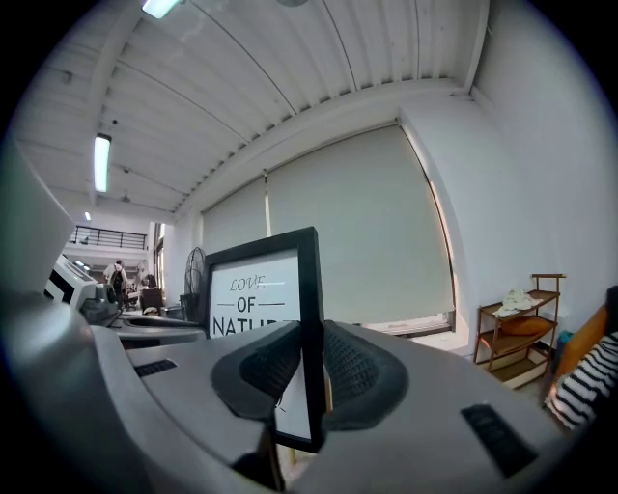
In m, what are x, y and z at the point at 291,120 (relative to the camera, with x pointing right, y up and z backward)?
(-0.253, 1.747, -1.623)

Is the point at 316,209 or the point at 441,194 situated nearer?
the point at 441,194

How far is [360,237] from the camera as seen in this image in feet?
4.95

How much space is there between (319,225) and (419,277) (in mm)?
1218

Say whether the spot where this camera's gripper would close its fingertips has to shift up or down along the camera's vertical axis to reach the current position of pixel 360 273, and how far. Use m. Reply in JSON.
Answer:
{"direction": "down", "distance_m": 0.220}

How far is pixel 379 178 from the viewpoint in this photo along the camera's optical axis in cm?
146.3

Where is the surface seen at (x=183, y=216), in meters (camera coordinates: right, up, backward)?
(-3.193, 0.791, -3.014)

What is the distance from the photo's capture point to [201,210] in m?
2.91

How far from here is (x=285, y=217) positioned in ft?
6.33

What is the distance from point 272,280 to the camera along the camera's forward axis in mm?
123

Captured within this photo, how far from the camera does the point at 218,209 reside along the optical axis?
8.724ft

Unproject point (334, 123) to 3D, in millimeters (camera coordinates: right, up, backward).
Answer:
(313, 1567, -1500)

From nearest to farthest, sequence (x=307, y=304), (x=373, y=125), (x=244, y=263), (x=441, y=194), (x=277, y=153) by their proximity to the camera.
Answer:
1. (x=307, y=304)
2. (x=244, y=263)
3. (x=441, y=194)
4. (x=373, y=125)
5. (x=277, y=153)

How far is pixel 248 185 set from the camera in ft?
7.61

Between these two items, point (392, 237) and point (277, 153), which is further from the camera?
point (277, 153)

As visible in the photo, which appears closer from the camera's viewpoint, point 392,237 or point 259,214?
point 392,237

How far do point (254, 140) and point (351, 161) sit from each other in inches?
59.88

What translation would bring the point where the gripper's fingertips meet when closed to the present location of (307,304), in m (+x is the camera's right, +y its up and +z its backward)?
(0.005, 0.009, -0.003)

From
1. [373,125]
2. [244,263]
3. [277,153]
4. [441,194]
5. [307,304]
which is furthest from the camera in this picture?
[277,153]

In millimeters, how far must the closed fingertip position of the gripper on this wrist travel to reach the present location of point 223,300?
87

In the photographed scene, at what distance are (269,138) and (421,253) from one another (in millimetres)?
2360

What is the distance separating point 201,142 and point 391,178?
2692 mm

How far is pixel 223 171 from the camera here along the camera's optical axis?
7.033 feet

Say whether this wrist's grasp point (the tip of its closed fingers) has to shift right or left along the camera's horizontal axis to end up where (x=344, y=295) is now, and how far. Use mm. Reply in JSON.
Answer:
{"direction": "right", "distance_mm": 383}

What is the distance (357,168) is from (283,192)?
104.0 centimetres

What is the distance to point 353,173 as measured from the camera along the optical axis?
5.205 ft

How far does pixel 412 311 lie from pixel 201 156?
143.35 inches
